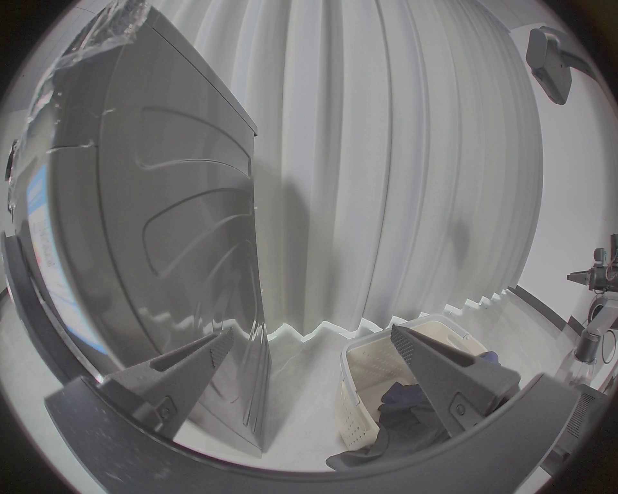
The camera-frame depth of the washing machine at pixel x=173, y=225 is 12.2 centimeters.
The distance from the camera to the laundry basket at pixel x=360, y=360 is 39.5 centimeters.
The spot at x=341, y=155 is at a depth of 57.7 centimeters.
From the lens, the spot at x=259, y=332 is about 44.3 centimeters away.
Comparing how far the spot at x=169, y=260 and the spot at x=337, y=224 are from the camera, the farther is the spot at x=337, y=224.
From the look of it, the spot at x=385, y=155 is 49.7 centimeters from the camera.
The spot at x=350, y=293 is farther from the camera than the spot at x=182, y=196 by 59.3 centimeters.
